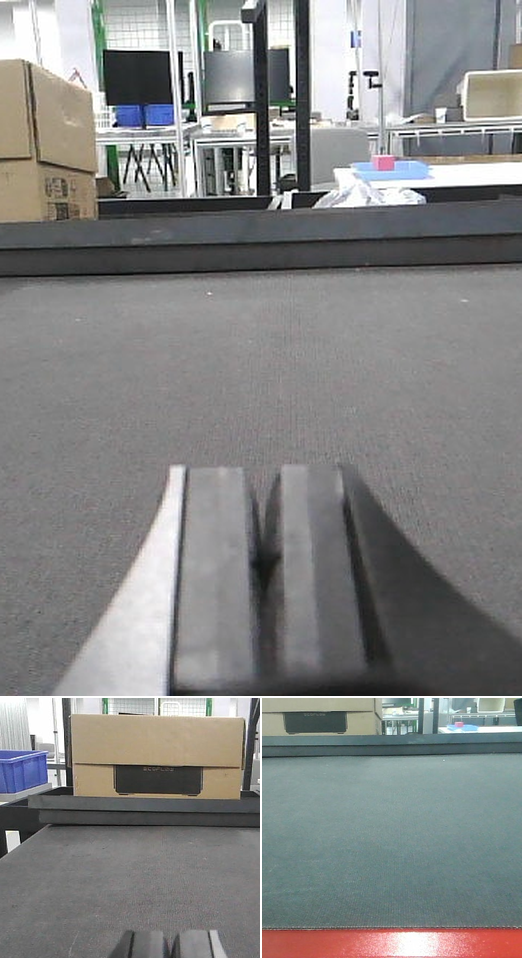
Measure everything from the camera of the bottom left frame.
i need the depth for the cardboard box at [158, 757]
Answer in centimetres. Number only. 95.9
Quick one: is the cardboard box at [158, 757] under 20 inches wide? Yes
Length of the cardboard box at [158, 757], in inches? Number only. 17.7
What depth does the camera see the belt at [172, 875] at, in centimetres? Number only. 64.2
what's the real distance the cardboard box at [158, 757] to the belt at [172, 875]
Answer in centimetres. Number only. 42.9
